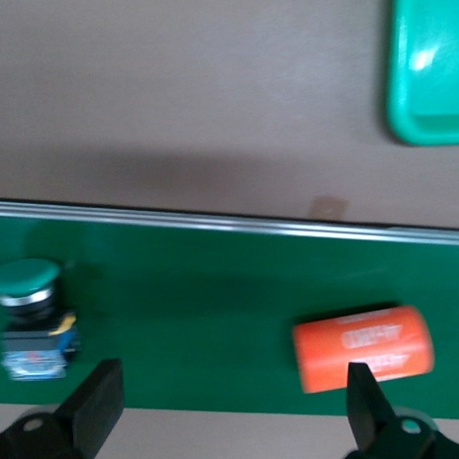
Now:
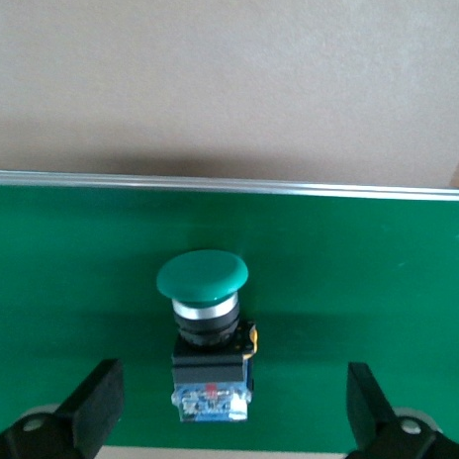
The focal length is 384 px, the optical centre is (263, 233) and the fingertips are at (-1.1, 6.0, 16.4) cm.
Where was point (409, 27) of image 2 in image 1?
[269, 103]
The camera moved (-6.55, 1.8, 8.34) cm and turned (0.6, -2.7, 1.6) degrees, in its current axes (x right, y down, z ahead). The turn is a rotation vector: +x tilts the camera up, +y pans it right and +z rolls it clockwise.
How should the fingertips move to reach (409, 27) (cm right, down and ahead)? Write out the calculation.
In image 1: (269, 103)
Lens distortion: small
Corrected for the turn = (269, 103) rotated by (-0.6, 2.7, -1.6) degrees = (283, 107)
Shift in x = 283 − 409 = -126 px
Pixels from centre = 283 − 263 = 20 px
Depth = (focal length × move right − pixels from centre × move ahead) / shift = (384 × (-6.55) − 20 × 8.34) / (-126) = (-2515.2 − 166.8) / (-126) = -2682 / (-126) = 21.3 cm
Right of the camera ≈ 8.2 cm
Down from the camera ≈ -11.6 cm
From the fingertips = (right, down, depth) − fingertips = (8.2, -11.6, 21.3) − (-1.1, 6.0, 16.4) = (9.3, -17.6, 4.9) cm
Between the fingers? no
